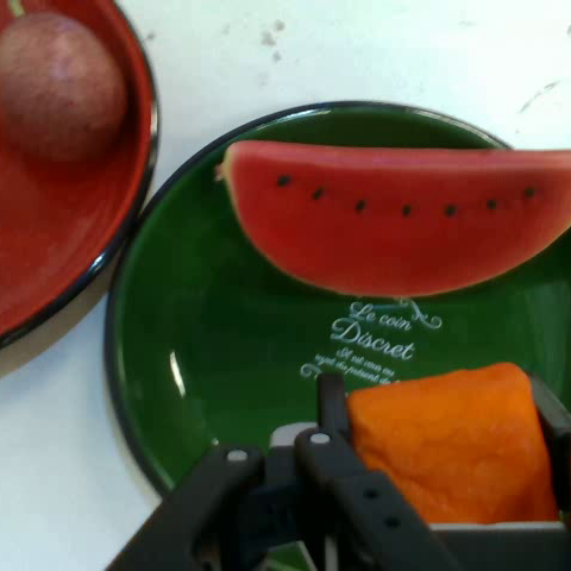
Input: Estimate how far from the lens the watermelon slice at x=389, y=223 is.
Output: Around 0.293 m
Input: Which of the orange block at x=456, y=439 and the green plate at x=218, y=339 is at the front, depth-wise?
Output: The orange block
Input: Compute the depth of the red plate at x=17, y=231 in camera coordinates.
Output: Around 0.344 m
